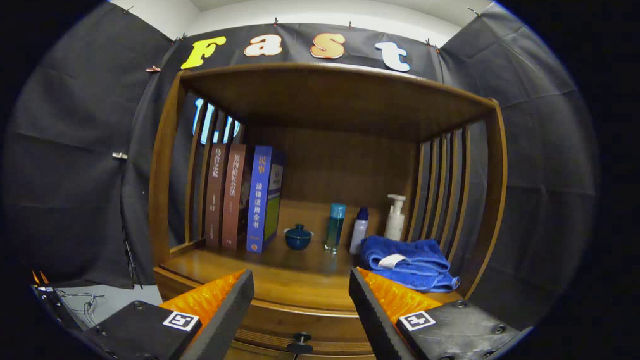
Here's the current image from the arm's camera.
**Distance of point (305, 57) from the lens?**
943 mm

**Depth reading at point (292, 195)?**
628 mm

**What's the camera depth reading for point (228, 47)?**
947 mm

**Which one is less deep in the scene, point (333, 239) or point (172, 254)?**
point (172, 254)

**distance from camera to point (168, 89)?**
920 mm

**What distance is point (386, 178) from the camera at?**
618 mm

**Between point (292, 195) and point (333, 239), how far is it?**
199 mm

